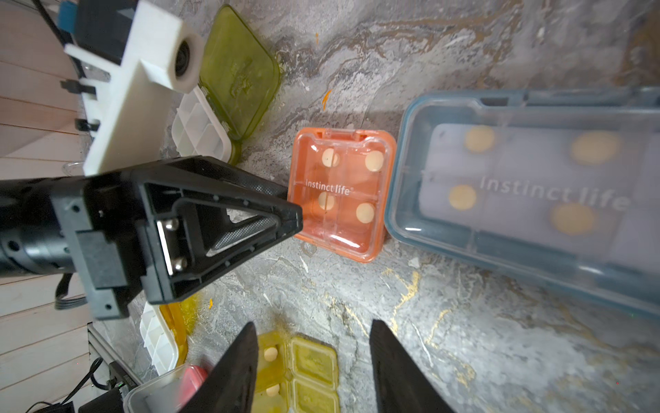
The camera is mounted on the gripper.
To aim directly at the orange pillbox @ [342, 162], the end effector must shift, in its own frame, up.
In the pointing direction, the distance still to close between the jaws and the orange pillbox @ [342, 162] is 7 cm.
